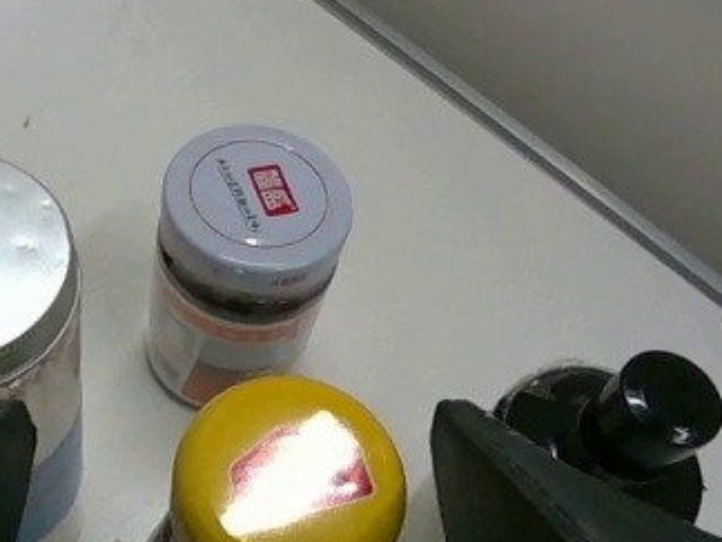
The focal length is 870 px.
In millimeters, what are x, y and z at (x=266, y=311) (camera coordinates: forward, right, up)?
(275, -31, -13)

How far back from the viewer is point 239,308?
273 millimetres

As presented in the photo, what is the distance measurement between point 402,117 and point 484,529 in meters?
0.360

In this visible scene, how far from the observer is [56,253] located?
17.8 cm

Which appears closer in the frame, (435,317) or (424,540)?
(424,540)

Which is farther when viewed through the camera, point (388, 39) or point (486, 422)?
point (388, 39)

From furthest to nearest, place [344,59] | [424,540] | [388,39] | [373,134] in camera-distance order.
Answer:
[388,39]
[344,59]
[373,134]
[424,540]

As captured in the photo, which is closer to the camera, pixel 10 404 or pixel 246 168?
pixel 10 404

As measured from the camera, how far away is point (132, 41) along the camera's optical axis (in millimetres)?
446

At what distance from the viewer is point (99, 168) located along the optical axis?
389 mm

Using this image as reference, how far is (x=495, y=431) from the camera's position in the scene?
125 millimetres

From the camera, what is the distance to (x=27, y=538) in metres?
0.240

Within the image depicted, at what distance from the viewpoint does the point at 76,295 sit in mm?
186

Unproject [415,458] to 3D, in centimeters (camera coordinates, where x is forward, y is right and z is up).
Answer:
(34.2, 2.1, -7.4)

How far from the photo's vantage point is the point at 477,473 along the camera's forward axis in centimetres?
12.3

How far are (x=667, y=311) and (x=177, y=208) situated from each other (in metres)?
0.260

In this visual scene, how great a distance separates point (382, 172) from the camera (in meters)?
0.432

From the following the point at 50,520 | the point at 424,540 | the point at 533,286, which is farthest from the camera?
the point at 533,286

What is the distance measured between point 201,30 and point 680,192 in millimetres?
271

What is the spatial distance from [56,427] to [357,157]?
258 mm

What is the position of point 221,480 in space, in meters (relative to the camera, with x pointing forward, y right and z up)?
(0.115, -0.019, -0.028)

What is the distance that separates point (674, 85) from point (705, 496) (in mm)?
209

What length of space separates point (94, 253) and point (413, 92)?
0.201m
